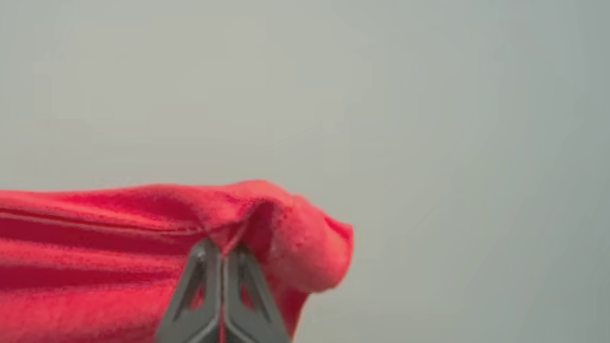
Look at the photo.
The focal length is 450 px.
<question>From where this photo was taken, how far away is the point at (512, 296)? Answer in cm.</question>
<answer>approximately 49.5 cm</answer>
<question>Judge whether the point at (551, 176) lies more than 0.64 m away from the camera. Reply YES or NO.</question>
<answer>NO</answer>
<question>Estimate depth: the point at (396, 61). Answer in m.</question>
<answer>approximately 0.405 m</answer>
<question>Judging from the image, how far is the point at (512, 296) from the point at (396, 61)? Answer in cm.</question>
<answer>approximately 27.2 cm</answer>
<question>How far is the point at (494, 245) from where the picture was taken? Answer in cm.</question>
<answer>approximately 47.1 cm</answer>
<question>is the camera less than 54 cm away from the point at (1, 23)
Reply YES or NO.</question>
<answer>YES</answer>
